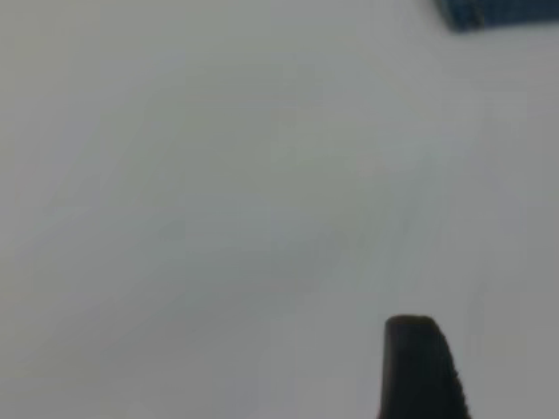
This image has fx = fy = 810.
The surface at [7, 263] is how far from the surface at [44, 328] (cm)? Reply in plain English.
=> The actual distance between the surface at [44, 328] and the surface at [7, 263] is close to 4.5 centimeters.
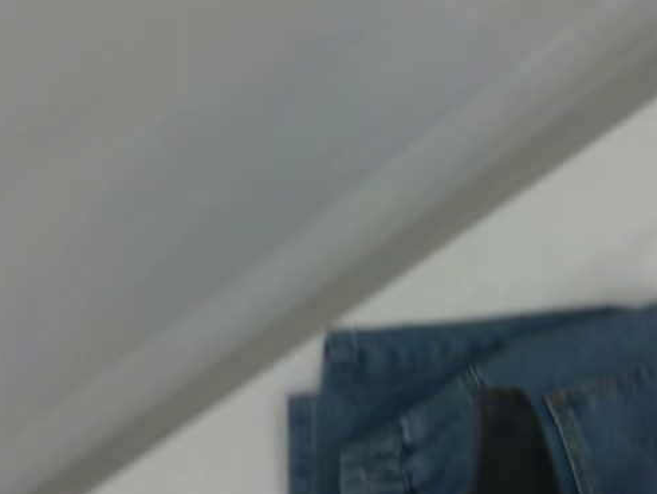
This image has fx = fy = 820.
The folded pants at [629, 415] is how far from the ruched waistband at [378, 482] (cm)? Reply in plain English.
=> The actual distance between the ruched waistband at [378, 482] and the folded pants at [629, 415] is close to 16.2 centimeters.
